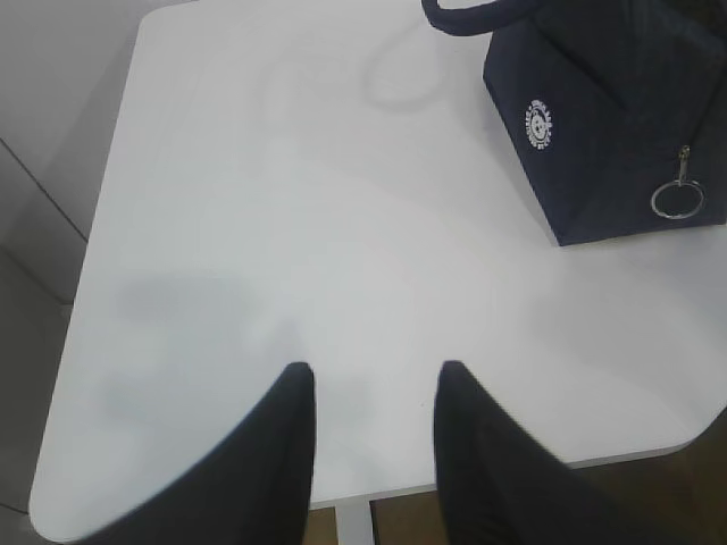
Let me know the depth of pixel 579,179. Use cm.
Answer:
34.3 cm
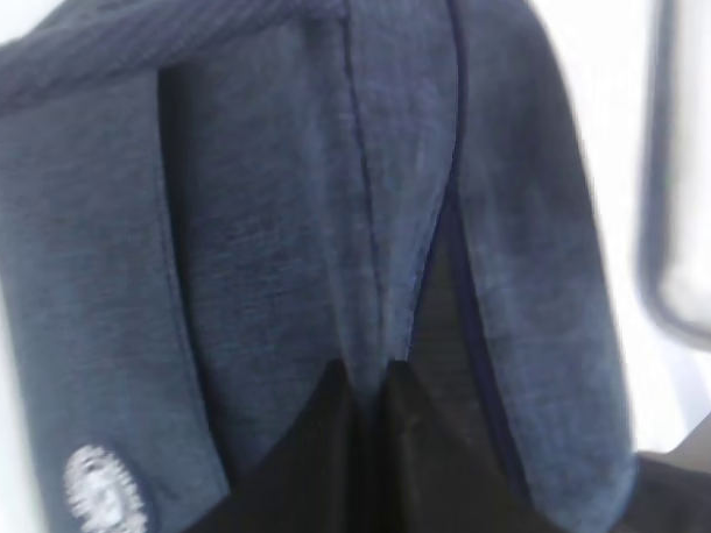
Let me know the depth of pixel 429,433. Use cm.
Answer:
8.8 cm
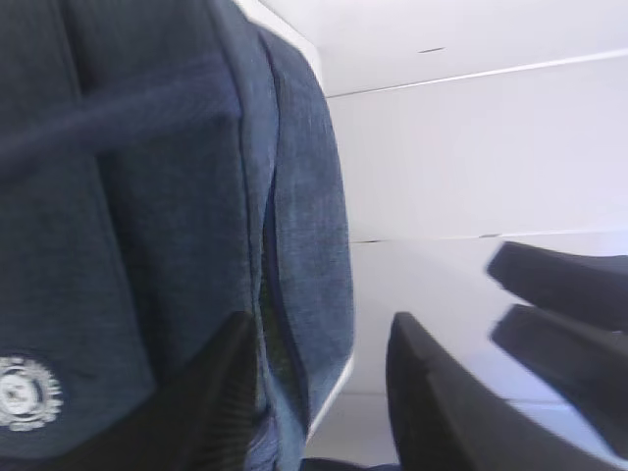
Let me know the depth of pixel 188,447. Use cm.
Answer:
6.7 cm
